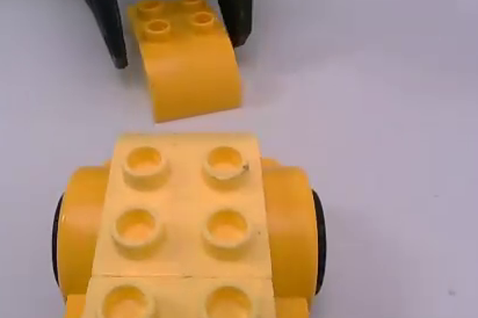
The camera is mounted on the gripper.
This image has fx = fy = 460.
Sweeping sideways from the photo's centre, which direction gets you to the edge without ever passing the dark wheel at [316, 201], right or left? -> Left
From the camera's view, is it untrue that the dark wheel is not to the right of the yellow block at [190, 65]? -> Yes
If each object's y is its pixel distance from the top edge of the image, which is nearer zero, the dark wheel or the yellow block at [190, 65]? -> The yellow block
